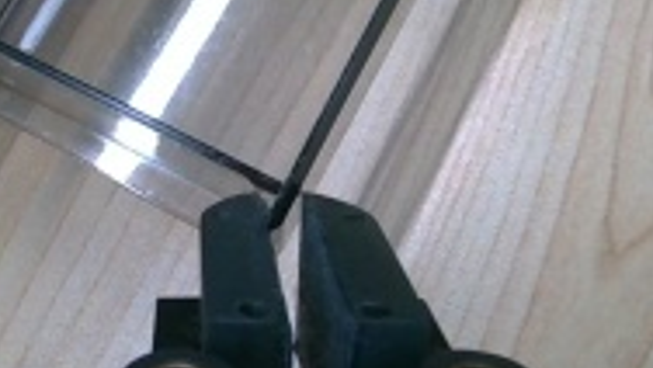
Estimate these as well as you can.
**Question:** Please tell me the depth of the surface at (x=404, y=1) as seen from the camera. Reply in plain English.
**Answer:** In this image, the depth of the surface at (x=404, y=1) is roughly 16.4 cm.

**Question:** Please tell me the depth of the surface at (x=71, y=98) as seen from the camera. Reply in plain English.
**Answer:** In this image, the depth of the surface at (x=71, y=98) is roughly 16.2 cm.

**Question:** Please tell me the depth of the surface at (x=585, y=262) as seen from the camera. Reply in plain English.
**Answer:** In this image, the depth of the surface at (x=585, y=262) is roughly 14.6 cm.

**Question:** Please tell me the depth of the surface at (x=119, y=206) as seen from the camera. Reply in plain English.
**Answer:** In this image, the depth of the surface at (x=119, y=206) is roughly 15.5 cm.

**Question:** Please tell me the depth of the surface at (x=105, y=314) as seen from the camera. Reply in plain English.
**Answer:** In this image, the depth of the surface at (x=105, y=314) is roughly 14.8 cm.

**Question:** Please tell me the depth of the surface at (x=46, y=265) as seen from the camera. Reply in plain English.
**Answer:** In this image, the depth of the surface at (x=46, y=265) is roughly 15.2 cm.

